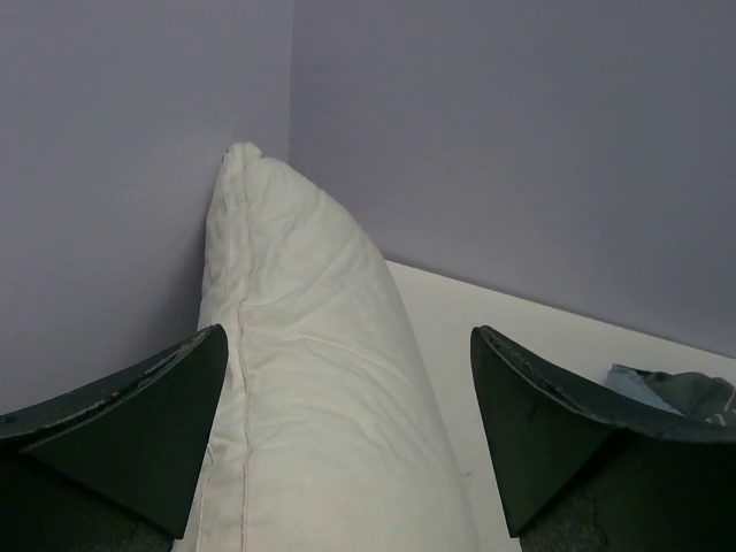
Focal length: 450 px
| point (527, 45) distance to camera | 62 cm. |
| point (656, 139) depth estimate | 67 cm. |
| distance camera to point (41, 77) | 30 cm. |
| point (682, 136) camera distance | 65 cm. |
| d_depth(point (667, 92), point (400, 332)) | 13 cm. |
